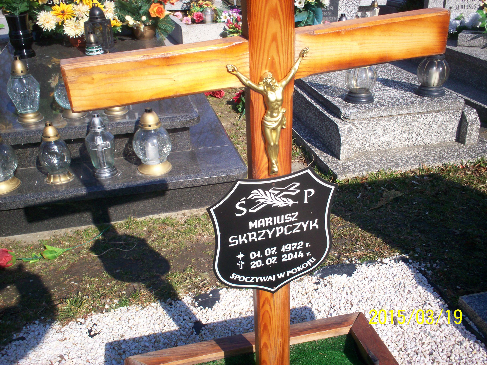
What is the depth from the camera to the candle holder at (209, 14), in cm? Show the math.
Opposite edges: (208, 6), (208, 24)
Physical size parallel to the image plane ≈ 17.8 cm
Size in the image = 24 - 6 = 18 px
Focal length ≈ 510 px
Depth = focal length × physical size / size in the image = 510 × 17.8 / 18 = 504.3 cm
